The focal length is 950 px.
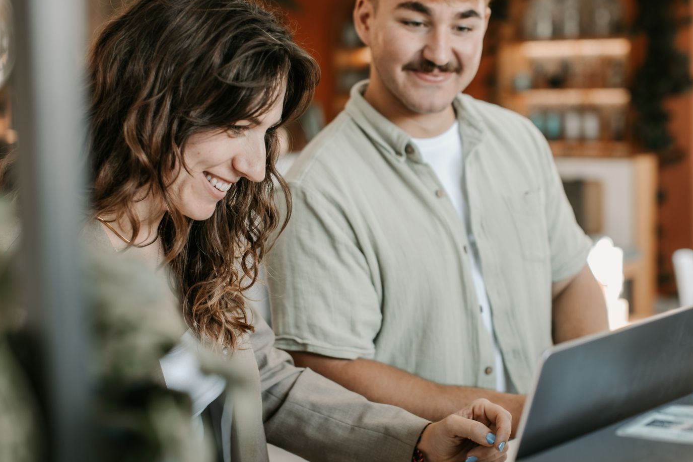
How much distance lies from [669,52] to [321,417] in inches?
233

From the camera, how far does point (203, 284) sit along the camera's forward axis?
1.68 meters

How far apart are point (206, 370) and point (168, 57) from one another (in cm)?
86

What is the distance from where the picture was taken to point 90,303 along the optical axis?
61cm

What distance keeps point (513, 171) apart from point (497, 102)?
5.48 metres

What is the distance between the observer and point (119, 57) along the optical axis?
1.43 m

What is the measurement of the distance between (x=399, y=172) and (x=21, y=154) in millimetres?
1525

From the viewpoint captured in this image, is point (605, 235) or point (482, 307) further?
point (605, 235)

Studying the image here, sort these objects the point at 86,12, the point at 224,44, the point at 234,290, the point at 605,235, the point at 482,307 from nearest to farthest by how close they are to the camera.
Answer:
the point at 86,12
the point at 224,44
the point at 234,290
the point at 482,307
the point at 605,235

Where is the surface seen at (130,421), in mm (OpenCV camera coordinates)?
(-137, 121, 604)

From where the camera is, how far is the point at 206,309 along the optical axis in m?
1.66

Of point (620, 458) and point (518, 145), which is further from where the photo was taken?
point (518, 145)

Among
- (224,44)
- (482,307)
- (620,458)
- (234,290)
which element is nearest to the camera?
(620,458)

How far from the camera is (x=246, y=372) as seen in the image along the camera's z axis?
1.61 metres

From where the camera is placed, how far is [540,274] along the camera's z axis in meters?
2.15

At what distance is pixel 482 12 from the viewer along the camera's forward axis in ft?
6.79

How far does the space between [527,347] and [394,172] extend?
480 millimetres

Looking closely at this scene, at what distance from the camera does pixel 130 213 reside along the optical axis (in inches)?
58.4

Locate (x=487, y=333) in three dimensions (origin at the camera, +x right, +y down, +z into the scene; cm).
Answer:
(30, 22, 203)

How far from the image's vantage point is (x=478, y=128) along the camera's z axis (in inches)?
85.9

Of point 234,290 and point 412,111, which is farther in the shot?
point 412,111

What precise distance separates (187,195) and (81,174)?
94 cm

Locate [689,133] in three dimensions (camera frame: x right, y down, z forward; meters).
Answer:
(2.54, -0.72, 7.03)
